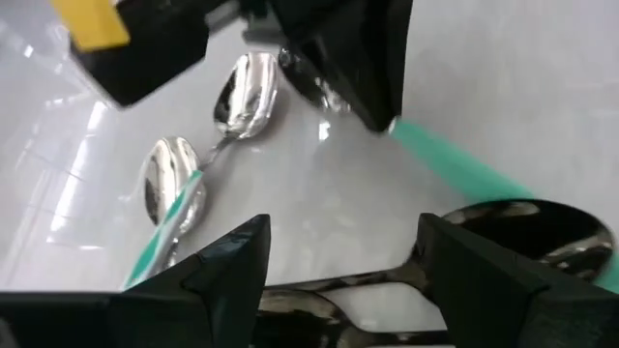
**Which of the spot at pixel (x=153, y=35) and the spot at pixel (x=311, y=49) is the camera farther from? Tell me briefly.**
My answer is the spot at pixel (x=311, y=49).

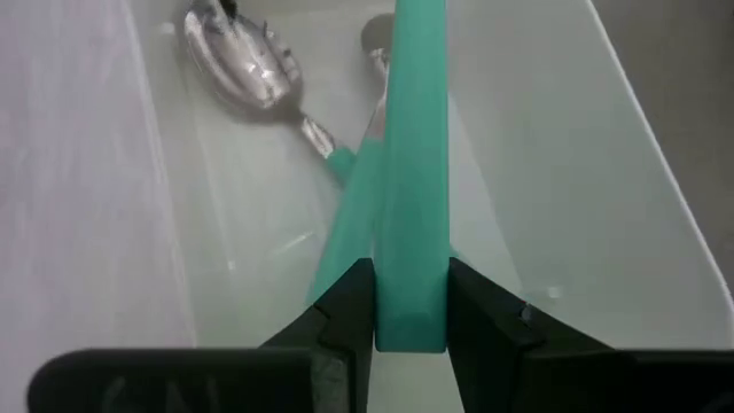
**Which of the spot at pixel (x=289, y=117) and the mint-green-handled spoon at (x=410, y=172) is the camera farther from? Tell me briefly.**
My answer is the spot at pixel (x=289, y=117).

